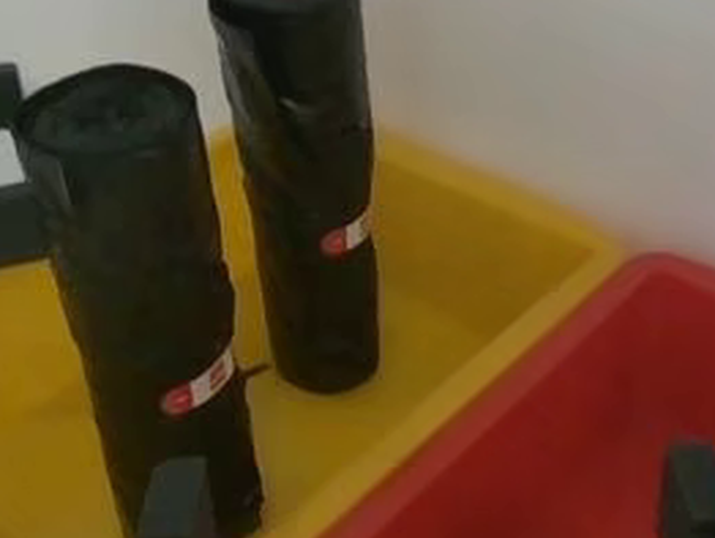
| point 293,1 distance from lens (inches) | 13 |
| point 388,514 vs point 28,345 nearer camera | point 388,514 |
| estimated depth of point 407,397 (inches) | 16 |
| point 241,443 camera distance (inches) | 13 |
| point 296,419 depth (inches) | 16 |
| depth to point 629,457 (inches) | 15 |
| direct distance point 241,443–point 28,345 (inches) | 4 |
